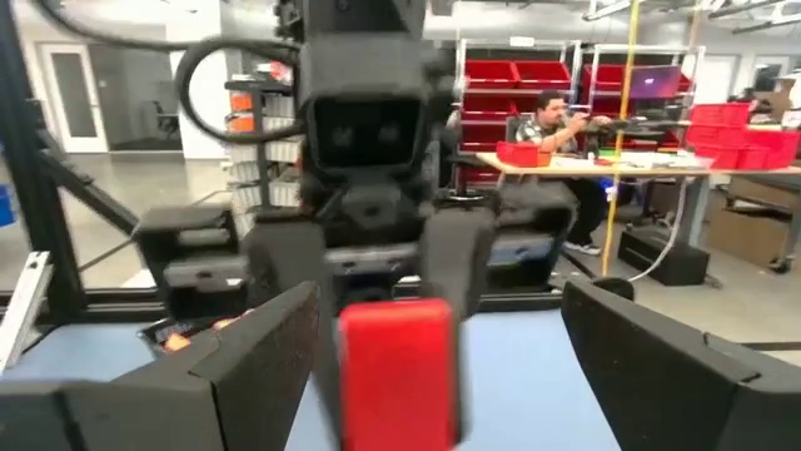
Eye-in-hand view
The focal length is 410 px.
Q1. Which side would I find the red block at pixel [398, 348] on relative to my fingers, left or right?
A: right B: left
A1. B

Q2. Estimate the distance between the camera and the red block at pixel [398, 348].
A: 30 centimeters B: 11 centimeters C: 18 centimeters
A2. B

